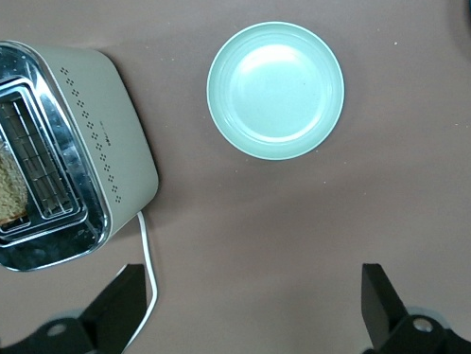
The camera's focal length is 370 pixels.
Would a person facing the camera need to reach to their right to get the toaster? Return JSON.
Answer:
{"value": "yes"}
Would panning the wrist camera slightly right bring the toaster nearer the image centre? Return JSON.
Answer:
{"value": "no"}
